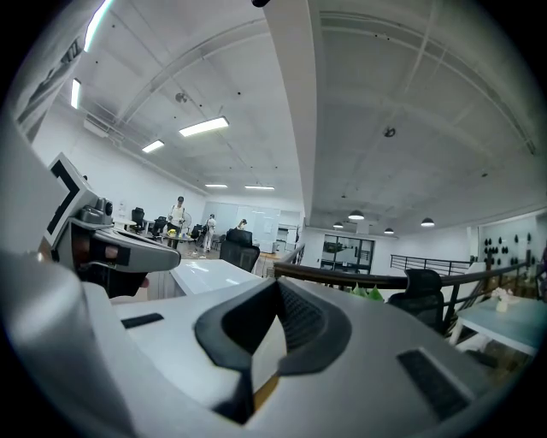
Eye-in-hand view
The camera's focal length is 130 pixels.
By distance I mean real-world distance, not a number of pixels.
(1) How far is the point at (380, 160) located from the point at (254, 168)?
Solution: About 13.3 ft
(2) The point at (371, 108) — depth?
Solution: About 5.0 ft
(3) Which object has the greater depth, the point at (380, 160) or the point at (355, 130)?
Solution: The point at (380, 160)
(4) From the camera's point of view, which is nearer: the point at (363, 151) or the point at (254, 168)?
Solution: The point at (363, 151)
(5) Which is farther from the spot the photo was taken from, the point at (169, 162) or the point at (363, 142)?
Solution: The point at (169, 162)
